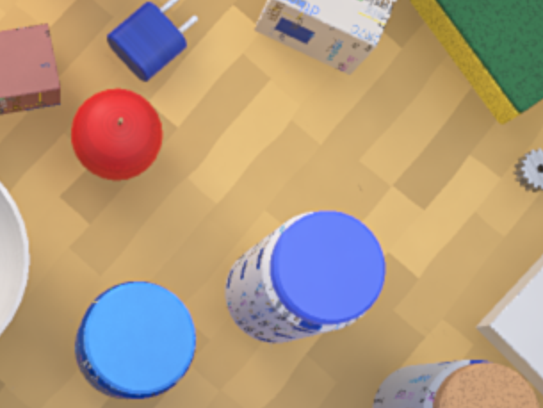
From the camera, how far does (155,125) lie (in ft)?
2.243

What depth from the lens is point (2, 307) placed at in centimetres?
66.3

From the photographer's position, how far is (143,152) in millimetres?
677

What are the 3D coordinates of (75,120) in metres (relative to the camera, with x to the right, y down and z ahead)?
(-0.125, -0.054, 0.680)

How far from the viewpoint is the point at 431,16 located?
0.770 meters

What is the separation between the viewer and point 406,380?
2.226 ft

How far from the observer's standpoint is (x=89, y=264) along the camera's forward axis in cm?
70.4

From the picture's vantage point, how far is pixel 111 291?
0.594 metres

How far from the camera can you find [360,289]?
1.909 feet

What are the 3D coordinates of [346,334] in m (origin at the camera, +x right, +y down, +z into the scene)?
(0.050, 0.088, 0.731)

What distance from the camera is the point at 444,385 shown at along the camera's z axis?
0.616 metres
